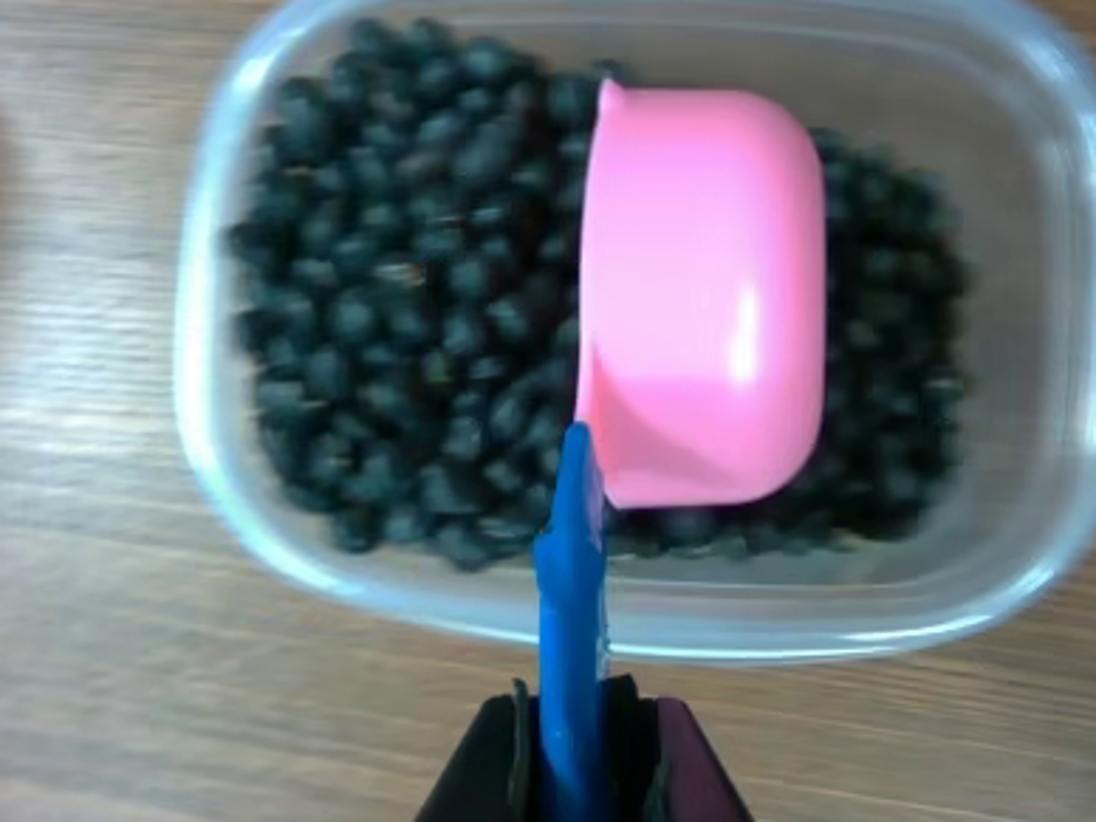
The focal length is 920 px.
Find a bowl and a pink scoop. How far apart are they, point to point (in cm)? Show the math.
Bowl: pixel (905, 57), depth ≈ 16.5 cm
Pink scoop: pixel (704, 230), depth ≈ 12.8 cm
Difference in the image plane ≈ 5.6 cm
Depth difference = 16.5 - 12.8 = 3.7 cm
Straight-line distance = √(difference in the image plane² + depth difference²) = √(5.6² + 3.7²) = 6.7 cm
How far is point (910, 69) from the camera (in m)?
0.167
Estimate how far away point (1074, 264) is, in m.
0.153
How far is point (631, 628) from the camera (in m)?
0.154
